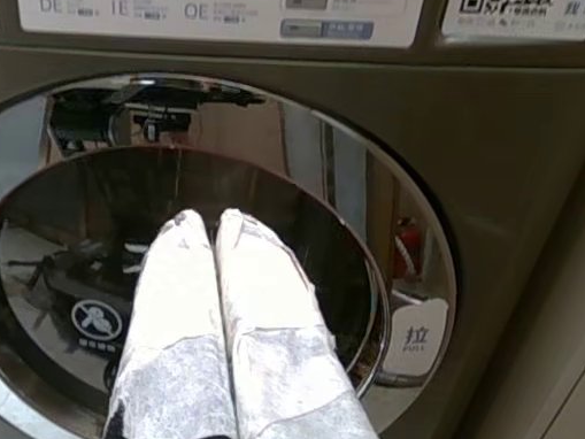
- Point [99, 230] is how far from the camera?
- approximately 662 mm
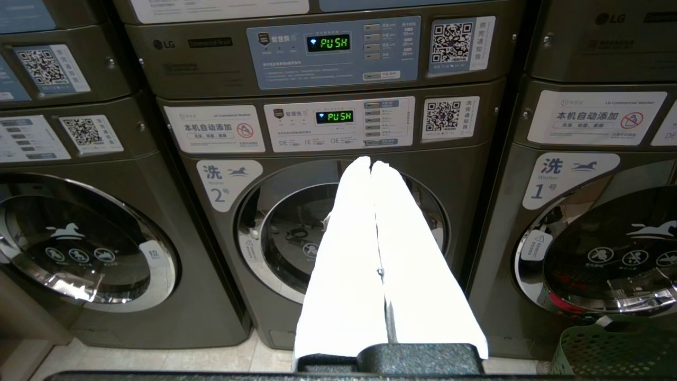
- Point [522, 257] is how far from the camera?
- approximately 864 mm
